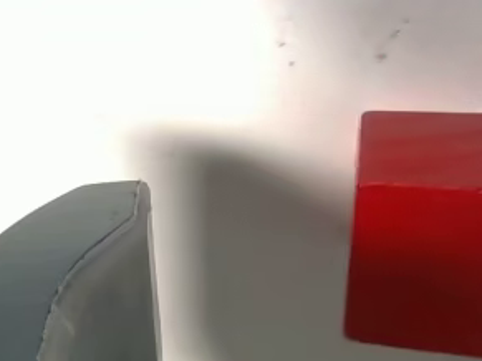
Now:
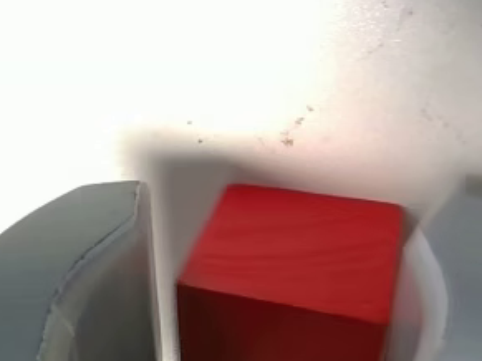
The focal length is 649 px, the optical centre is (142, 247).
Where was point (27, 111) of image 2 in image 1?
[114, 47]
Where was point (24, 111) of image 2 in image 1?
[111, 47]
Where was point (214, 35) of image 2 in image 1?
out of view
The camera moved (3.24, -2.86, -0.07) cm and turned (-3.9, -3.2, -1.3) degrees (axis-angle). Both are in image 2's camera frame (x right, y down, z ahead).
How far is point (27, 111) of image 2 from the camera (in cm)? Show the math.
Same point in image 1: (114, 47)
Lens distortion: small
Corrected for the turn = (114, 47) rotated by (3.9, 3.2, 1.3) degrees = (155, -3)
Shift in x = 155 − 27 = 128 px
Pixels from centre = 155 − 142 = 13 px
Depth = (focal length × move right − pixels from centre × move ahead) / shift = (649 × 3.24 − 13 × (-0.07)) / 128 = (2102.76 − (-0.91)) / 128 = 2103.67 / 128 = 16.4 cm
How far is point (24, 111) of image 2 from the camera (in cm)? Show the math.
Same point in image 1: (111, 47)
Lens distortion: small
Corrected for the turn = (111, 47) rotated by (3.9, 3.2, 1.3) degrees = (152, -3)
Shift in x = 152 − 24 = 128 px
Pixels from centre = 152 − 142 = 10 px
Depth = (focal length × move right − pixels from centre × move ahead) / shift = (649 × 3.24 − 10 × (-0.07)) / 128 = (2102.76 − (-0.7)) / 128 = 2103.46 / 128 = 16.4 cm
